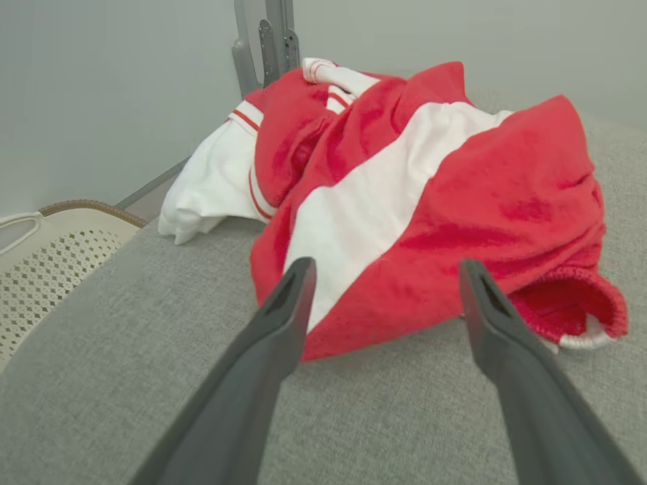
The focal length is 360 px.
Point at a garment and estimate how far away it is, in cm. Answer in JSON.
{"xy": [491, 195], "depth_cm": 16.9}
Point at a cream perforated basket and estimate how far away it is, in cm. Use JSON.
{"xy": [18, 275], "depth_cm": 46.9}
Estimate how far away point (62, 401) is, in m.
0.162
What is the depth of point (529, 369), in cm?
7.0
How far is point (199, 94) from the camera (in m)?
0.658
